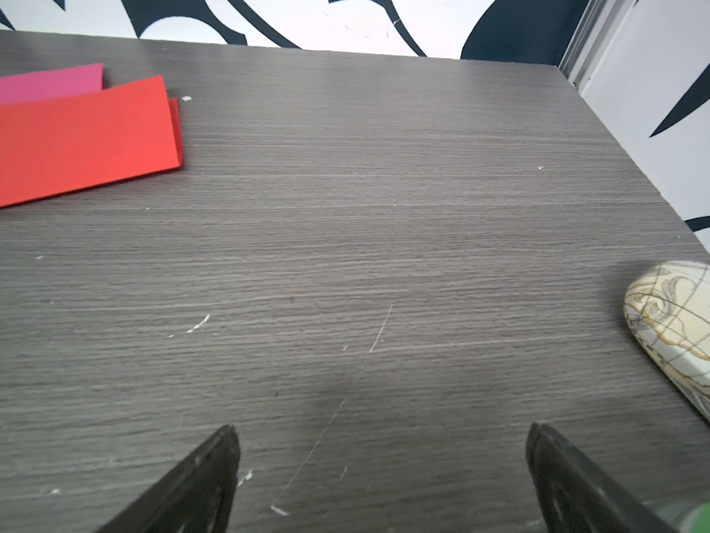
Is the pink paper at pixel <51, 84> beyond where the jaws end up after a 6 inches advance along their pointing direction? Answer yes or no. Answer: yes
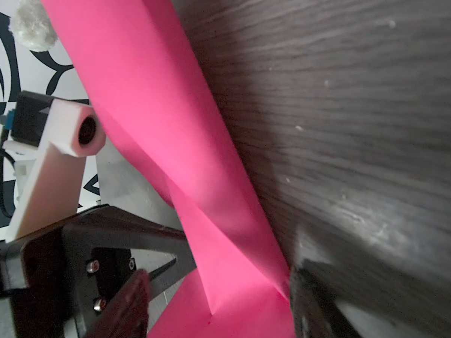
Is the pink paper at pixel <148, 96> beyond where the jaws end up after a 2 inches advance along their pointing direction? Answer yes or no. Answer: no
